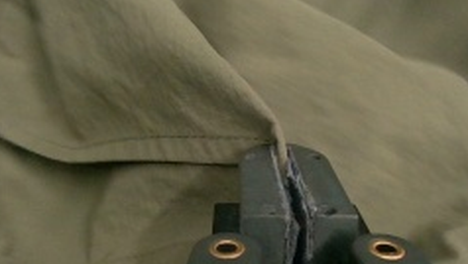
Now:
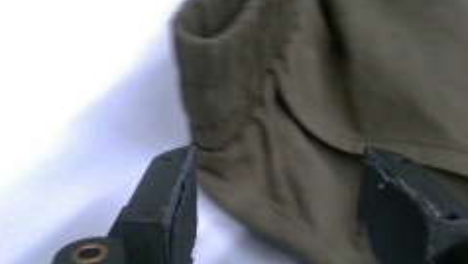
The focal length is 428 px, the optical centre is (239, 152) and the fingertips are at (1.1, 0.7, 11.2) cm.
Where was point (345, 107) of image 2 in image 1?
[64, 117]
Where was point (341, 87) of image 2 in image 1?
[60, 95]
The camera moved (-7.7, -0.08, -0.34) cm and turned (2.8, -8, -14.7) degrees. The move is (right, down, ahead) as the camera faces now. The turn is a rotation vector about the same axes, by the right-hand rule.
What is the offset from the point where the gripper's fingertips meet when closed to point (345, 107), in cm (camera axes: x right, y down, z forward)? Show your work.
In image 1: (64, 117)
Lens distortion: small
With the camera's turn undone = (64, 117) rotated by (-2.8, 8, 14.7) degrees = (142, 105)
Shift in x = 142 - 345 = -203 px
Pixels from centre = 142 - 239 = -97 px
Depth = (focal length * move right - pixels from centre * move ahead) / shift = (428 * (-7.7) - (-97) * (-0.34)) / (-203) = (-3295.6 - 32.98) / (-203) = -3328.58 / (-203) = 16.4 cm
Right of the camera = (x - centre x) * depth / focal length = (345 - 239) * 16.4 / 428 = 4.1 cm
Down from the camera = (y - centre y) * depth / focal length = (107 - 152) * 16.4 / 428 = -1.7 cm
Offset = (right, down, depth) - fingertips = (4.1, -1.7, 16.4) - (1.1, 0.7, 11.2) = (3.0, -2.4, 5.2) cm
Is that point where the fingertips would close? no
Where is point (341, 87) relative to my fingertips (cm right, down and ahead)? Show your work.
In image 1: (60, 95)
Lens distortion: small
With the camera's turn undone = (60, 95) rotated by (-2.8, 8, 14.7) degrees = (144, 84)
Shift in x = 144 - 341 = -197 px
Pixels from centre = 144 - 239 = -95 px
Depth = (focal length * move right - pixels from centre * move ahead) / shift = (428 * (-7.7) - (-95) * (-0.34)) / (-197) = (-3295.6 - 32.3) / (-197) = -3327.9 / (-197) = 16.9 cm
Right of the camera = (x - centre x) * depth / focal length = (341 - 239) * 16.9 / 428 = 4.0 cm
Down from the camera = (y - centre y) * depth / focal length = (87 - 152) * 16.9 / 428 = -2.6 cm
Offset = (right, down, depth) - fingertips = (4.0, -2.6, 16.9) - (1.1, 0.7, 11.2) = (2.9, -3.3, 5.7) cm
Is that point where the fingertips would close? no
